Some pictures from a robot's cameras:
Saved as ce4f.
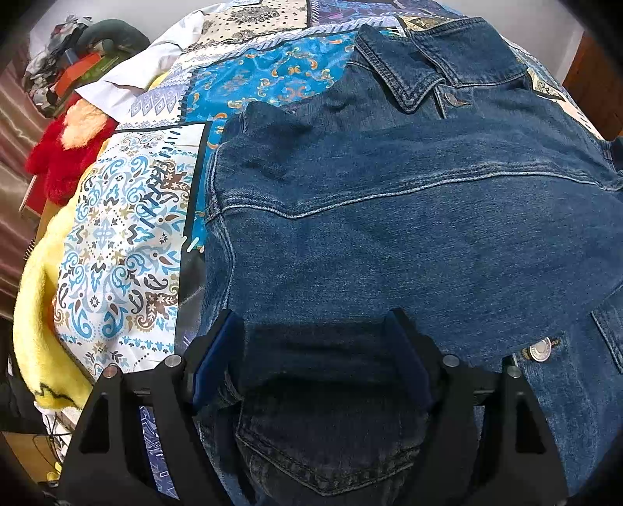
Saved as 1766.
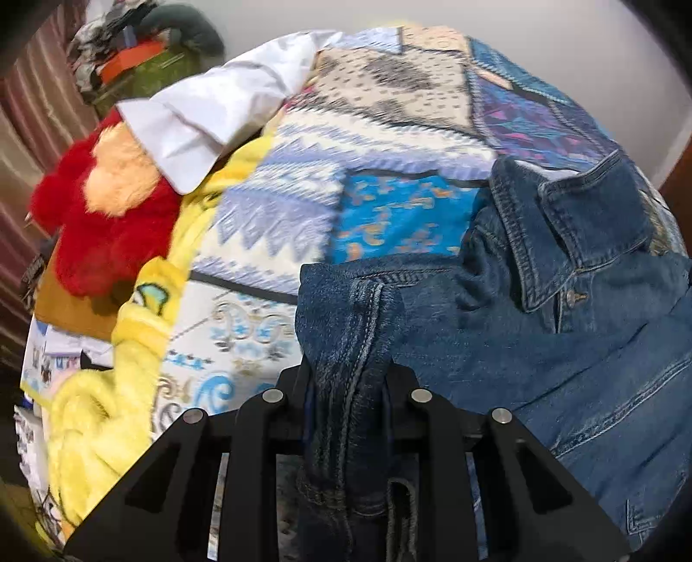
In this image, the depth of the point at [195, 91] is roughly 10.2 inches.
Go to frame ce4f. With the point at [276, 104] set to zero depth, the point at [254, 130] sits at -1.9 inches.
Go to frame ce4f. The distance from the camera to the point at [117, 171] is 5.9 inches.
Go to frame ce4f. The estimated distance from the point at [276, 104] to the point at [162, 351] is 9.7 inches.
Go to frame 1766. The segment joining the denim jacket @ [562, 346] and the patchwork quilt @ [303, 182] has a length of 8.3 inches.
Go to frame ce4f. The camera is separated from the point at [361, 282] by 4.9 inches.
